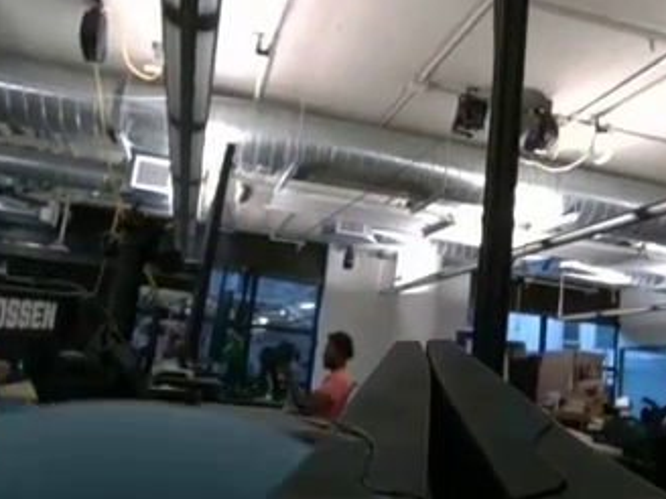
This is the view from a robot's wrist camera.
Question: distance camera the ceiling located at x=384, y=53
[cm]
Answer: The depth is 360.6 centimetres.

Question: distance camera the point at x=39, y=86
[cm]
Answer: The depth is 396.7 centimetres.

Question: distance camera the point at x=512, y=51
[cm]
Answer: The depth is 87.6 centimetres.

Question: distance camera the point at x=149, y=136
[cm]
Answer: The depth is 431.1 centimetres.

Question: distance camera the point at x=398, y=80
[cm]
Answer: The depth is 381.9 centimetres.

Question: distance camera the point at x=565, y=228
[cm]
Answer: The depth is 490.5 centimetres.

